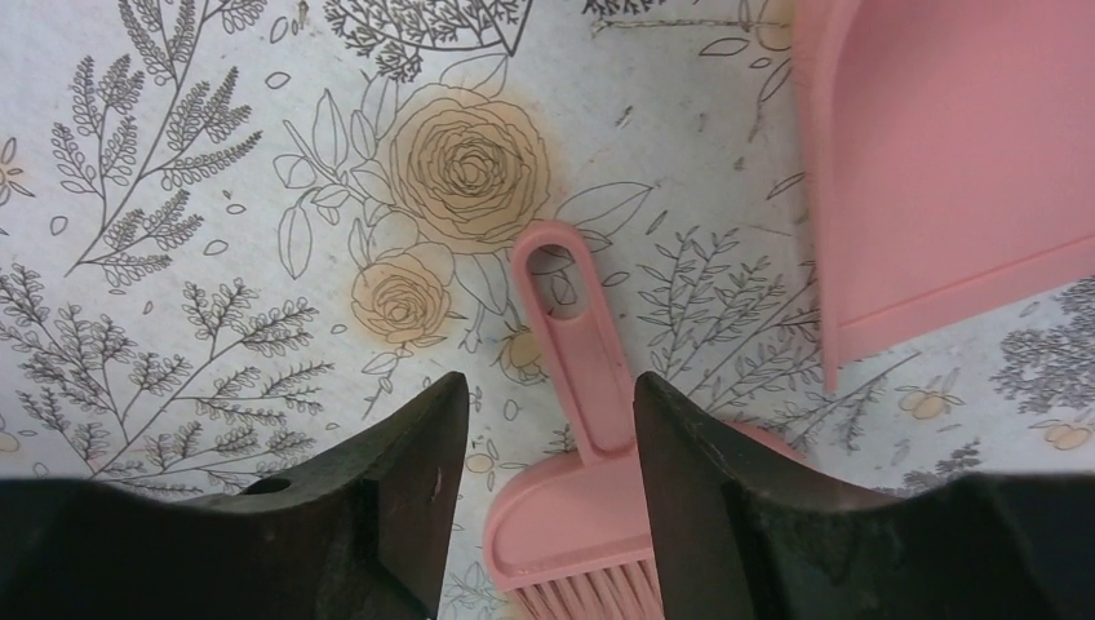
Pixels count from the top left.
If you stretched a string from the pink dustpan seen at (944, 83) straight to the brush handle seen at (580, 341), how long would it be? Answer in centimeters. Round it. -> Roughly 11 cm.
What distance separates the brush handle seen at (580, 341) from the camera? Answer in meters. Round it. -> Roughly 0.16 m.
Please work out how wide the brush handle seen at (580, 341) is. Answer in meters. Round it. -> Roughly 0.02 m.
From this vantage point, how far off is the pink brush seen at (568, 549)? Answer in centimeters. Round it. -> Roughly 20 cm.
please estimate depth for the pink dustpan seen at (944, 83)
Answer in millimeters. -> Roughly 128 mm.
